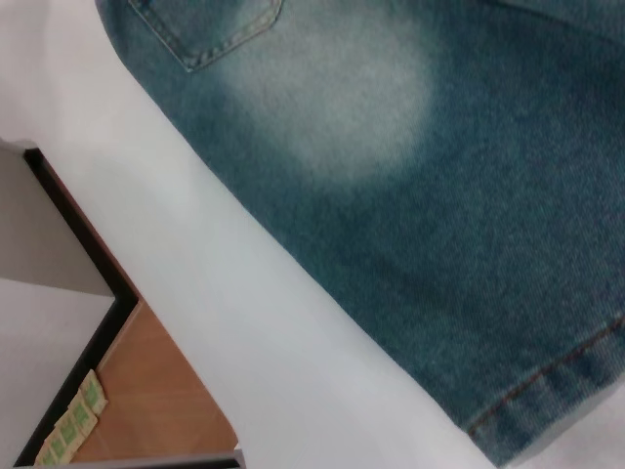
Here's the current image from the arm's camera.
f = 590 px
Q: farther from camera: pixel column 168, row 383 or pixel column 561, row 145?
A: pixel column 168, row 383
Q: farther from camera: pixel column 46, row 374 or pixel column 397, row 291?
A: pixel column 46, row 374
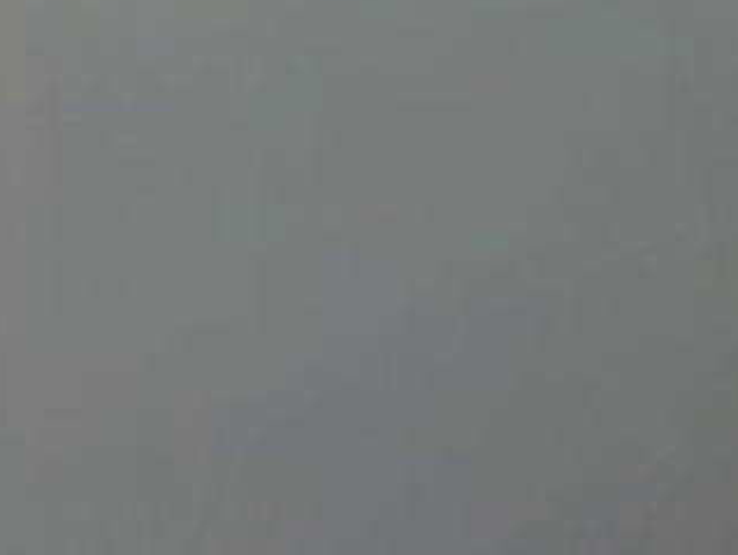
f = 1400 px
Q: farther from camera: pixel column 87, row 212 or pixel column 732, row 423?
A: pixel column 732, row 423
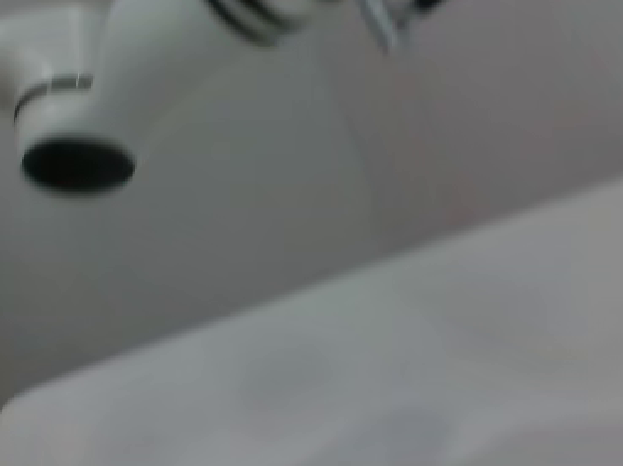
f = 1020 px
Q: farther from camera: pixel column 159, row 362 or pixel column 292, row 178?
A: pixel column 292, row 178
